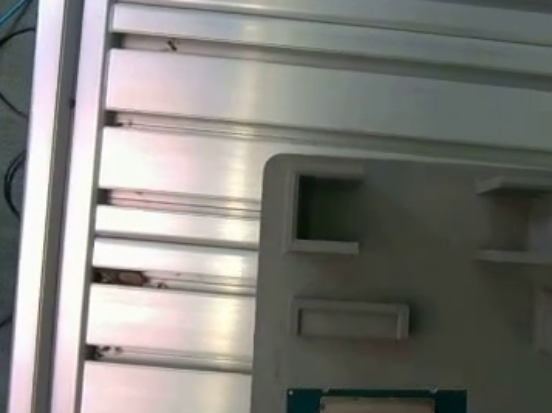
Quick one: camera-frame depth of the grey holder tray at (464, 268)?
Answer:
29.8 cm
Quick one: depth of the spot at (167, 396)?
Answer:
31.3 cm
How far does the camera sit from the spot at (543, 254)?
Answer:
26.3 cm
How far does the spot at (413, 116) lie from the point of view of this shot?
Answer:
31.0 cm
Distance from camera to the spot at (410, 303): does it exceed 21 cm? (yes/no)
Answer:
yes
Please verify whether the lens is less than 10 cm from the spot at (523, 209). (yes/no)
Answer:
no
